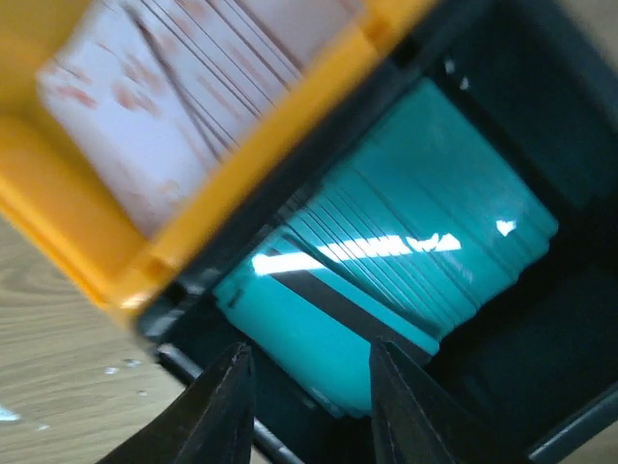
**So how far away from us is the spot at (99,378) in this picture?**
20.0 cm.

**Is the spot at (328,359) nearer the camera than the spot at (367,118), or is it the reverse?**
The spot at (367,118).

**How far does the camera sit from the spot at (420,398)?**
6.5 cm.

